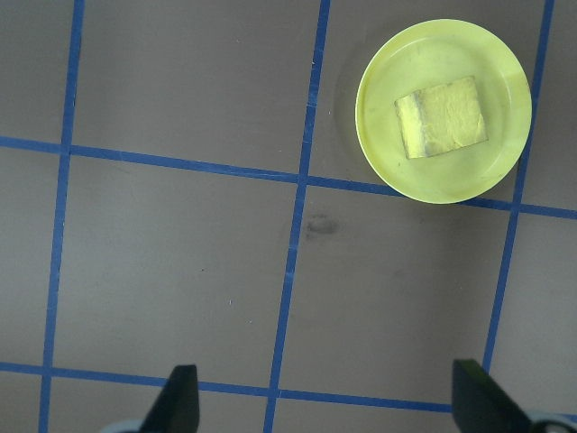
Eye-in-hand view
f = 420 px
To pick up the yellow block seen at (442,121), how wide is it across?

7 centimetres

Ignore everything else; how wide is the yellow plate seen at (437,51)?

18 centimetres

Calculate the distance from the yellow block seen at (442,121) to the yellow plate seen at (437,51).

10 centimetres

